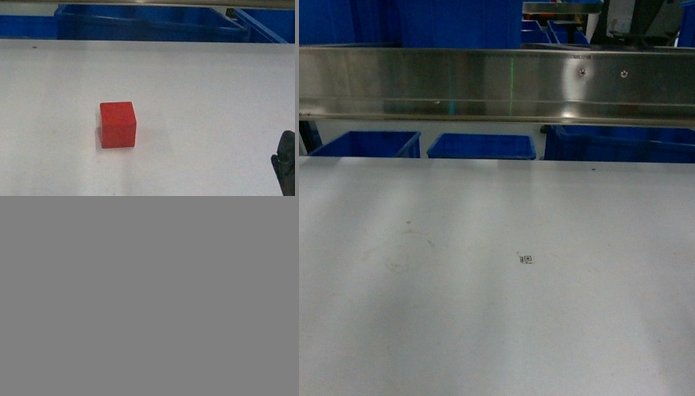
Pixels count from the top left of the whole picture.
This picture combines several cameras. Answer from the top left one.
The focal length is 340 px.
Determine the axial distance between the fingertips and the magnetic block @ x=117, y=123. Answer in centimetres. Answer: 19.3
